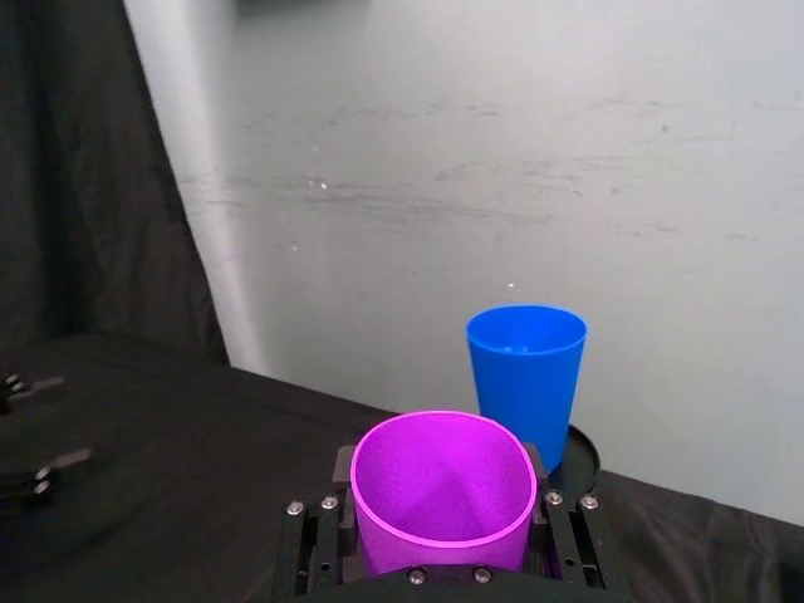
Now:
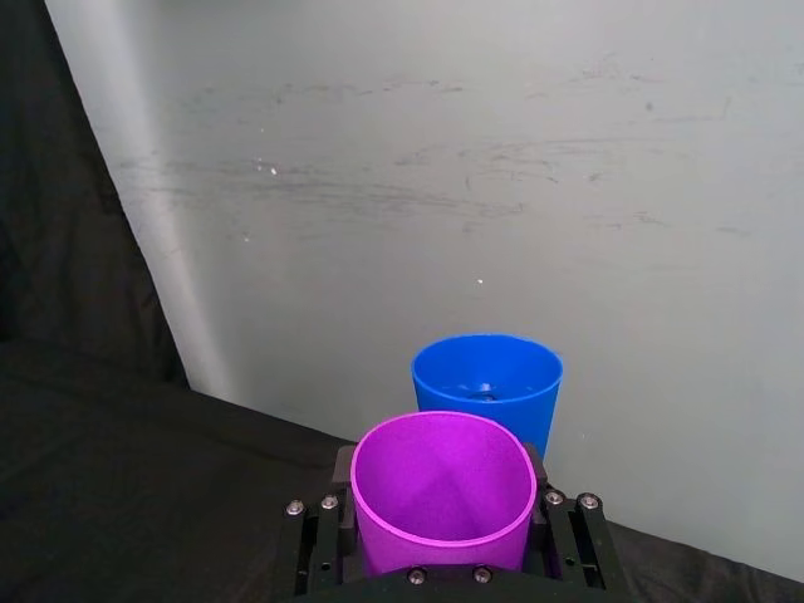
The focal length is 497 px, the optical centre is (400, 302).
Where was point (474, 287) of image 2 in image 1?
[505, 290]
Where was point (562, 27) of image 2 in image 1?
[587, 59]
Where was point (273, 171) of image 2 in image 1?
[323, 186]
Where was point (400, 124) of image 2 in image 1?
[441, 144]
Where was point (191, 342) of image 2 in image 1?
[237, 343]
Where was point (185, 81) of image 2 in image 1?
[247, 105]
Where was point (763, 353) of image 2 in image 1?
[773, 351]
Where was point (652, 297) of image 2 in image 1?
[669, 299]
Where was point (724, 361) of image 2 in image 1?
[737, 358]
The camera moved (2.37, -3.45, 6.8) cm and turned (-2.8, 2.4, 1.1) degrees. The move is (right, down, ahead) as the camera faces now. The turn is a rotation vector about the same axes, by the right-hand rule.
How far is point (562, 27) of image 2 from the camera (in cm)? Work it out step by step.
In image 1: (587, 59)
Lens distortion: small
With the camera's turn undone = (587, 59) rotated by (2.8, -2.4, -1.1) degrees = (563, 29)
Parallax in y = 29 - 27 = 2 px, too small to triangulate
Estimated depth ≈ 49.2 cm
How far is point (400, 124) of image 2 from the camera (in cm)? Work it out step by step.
In image 1: (441, 144)
Lens distortion: small
With the camera's turn undone = (441, 144) rotated by (2.8, -2.4, -1.1) degrees = (417, 117)
Parallax in x = 417 - 400 = 17 px
Pixels from centre = 417 - 400 = 17 px
Depth = (focal length · move right - pixels from centre · move ahead) / parallax = (497 · 2.37 - 17 · 6.8) / 17 = (1177.89 - 115.6) / 17 = 1062.29 / 17 = 62.5 cm
